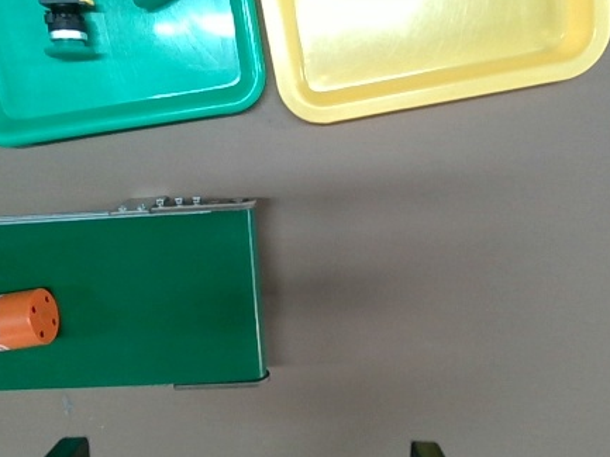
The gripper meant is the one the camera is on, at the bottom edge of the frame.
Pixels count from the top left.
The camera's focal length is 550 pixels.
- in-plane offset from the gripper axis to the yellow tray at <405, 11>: Right by 4 inches, up by 9 inches.
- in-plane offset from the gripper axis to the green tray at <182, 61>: Left by 3 inches, up by 7 inches.
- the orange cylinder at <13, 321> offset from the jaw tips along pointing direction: 10 inches.
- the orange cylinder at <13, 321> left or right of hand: Left.
